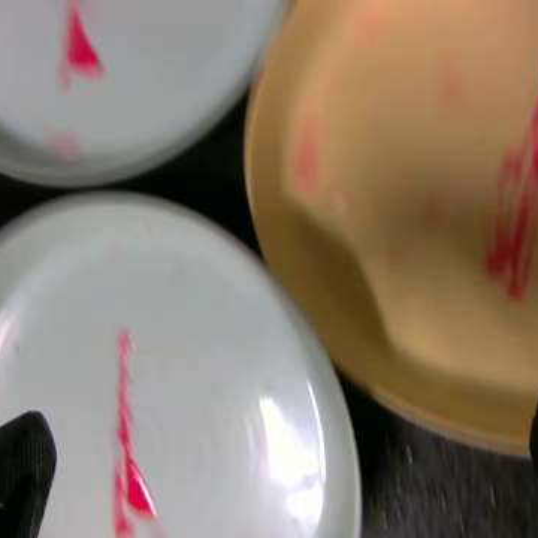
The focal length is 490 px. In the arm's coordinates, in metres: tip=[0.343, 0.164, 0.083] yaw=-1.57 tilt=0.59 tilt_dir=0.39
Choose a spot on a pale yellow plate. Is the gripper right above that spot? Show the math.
Pale yellow plate: pixel (507, 224)
Where the gripper would land: (323, 401)
Error right in the image: about 0.058 m
Error up in the image: about 0.056 m
Image right, in the arm's axes = (cos(yaw), sin(yaw)) = (cos(-1.57), sin(-1.57)) = (0.001, -1.000)
Image up, in the arm's axes = (-sin(yaw), cos(yaw)) = (1.000, 0.001)
Move = error right * image right + error up * image up = 0.058 * (0.001, -1.000) + 0.056 * (1.000, 0.001) = (0.056, -0.058) m
New position = tip + move = (0.343, 0.164) + (0.056, -0.058) = (0.399, 0.106) m
Length of the move = sqrt(0.056^2 + (-0.058)^2) = 0.081 m
Lined up (within 0.02 m)? 0.081 >= 0.02, so no
